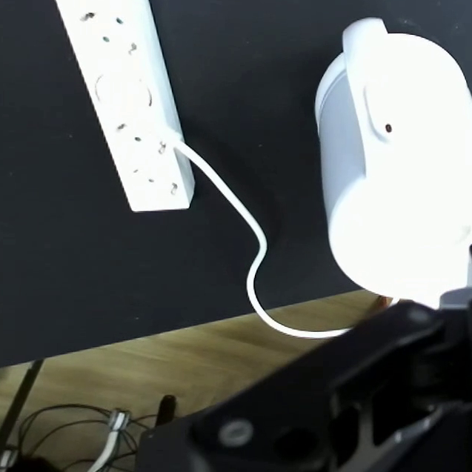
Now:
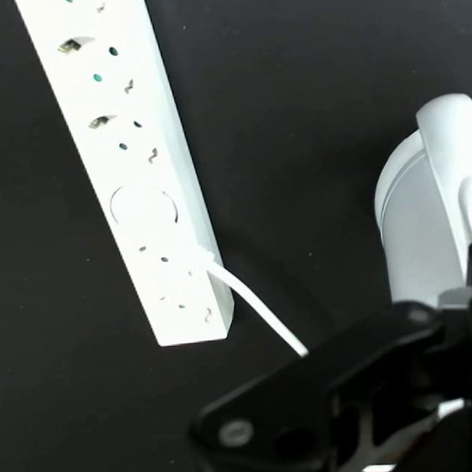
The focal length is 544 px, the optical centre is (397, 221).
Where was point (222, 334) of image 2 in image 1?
[185, 205]
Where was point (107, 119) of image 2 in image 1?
[93, 15]
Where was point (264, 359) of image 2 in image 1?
[218, 233]
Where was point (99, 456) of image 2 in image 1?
[74, 309]
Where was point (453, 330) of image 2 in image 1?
on the gripper
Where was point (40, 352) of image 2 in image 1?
[25, 214]
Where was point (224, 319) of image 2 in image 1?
[187, 193]
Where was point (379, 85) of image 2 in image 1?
[321, 6]
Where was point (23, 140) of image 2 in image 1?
[17, 27]
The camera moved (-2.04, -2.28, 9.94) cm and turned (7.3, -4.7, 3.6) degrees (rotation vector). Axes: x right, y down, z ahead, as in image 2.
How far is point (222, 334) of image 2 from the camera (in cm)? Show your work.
Same point in image 1: (185, 205)
Lens distortion: small
Corrected for the turn = (185, 205) rotated by (-7.3, 4.7, -3.6) degrees = (235, 286)
Shift in y = 286 - 334 = -48 px
Pixels from centre = 286 - 221 = 65 px
Depth = (focal length * move down - pixels from centre * move ahead) / shift = (544 * (-2.28) - 65 * 9.94) / (-48) = (-1240.32 - 646.1) / (-48) = -1886.42 / (-48) = 39.3 cm
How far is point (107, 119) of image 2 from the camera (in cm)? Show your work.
Same point in image 1: (93, 15)
Lens distortion: small
Corrected for the turn = (93, 15) rotated by (-7.3, 4.7, -3.6) degrees = (149, 114)
Shift in x = 149 - 107 = 42 px
Pixels from centre = 149 - 397 = -248 px
Depth = (focal length * move right - pixels from centre * move ahead) / shift = (544 * (-2.04) - (-248) * 9.94) / 42 = (-1109.76 - (-2465.12)) / 42 = 1355.36 / 42 = 32.3 cm
